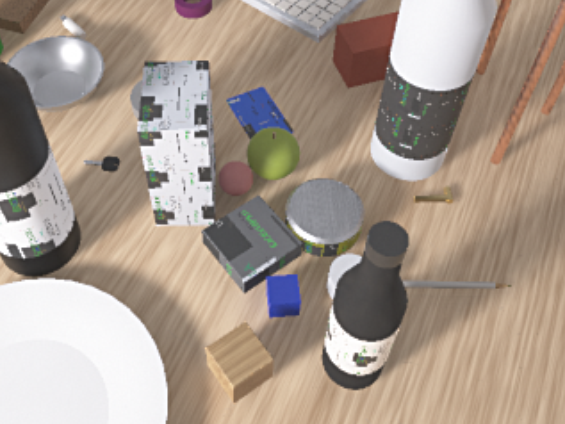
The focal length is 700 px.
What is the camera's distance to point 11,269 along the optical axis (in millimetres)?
747

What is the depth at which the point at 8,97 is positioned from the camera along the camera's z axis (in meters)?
0.56

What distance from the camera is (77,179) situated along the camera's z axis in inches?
32.13

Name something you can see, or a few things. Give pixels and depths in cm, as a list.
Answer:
- bottle (368, 310): 56.8 cm

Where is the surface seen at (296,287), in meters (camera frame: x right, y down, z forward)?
(0.014, 0.075, 0.717)

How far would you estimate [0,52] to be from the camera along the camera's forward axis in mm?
913

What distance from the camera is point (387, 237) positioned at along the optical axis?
518mm

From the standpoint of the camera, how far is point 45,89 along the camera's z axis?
88.5 cm

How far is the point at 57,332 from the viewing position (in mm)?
707

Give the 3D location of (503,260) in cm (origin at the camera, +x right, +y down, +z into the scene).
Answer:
(23.8, 5.2, 77.8)

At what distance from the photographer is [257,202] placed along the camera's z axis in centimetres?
77.5
